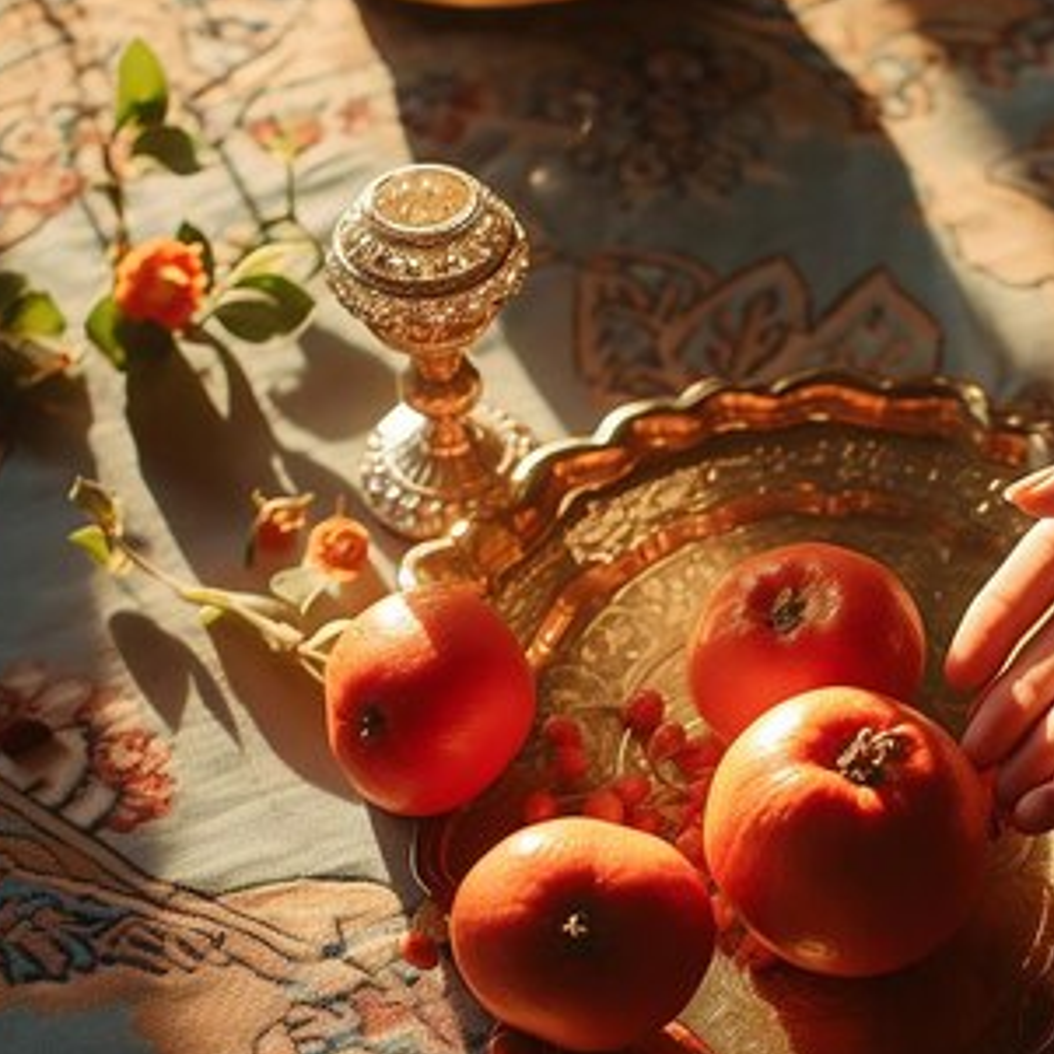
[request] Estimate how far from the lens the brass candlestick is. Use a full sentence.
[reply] The distance between the lens and the brass candlestick is 84.7 cm.
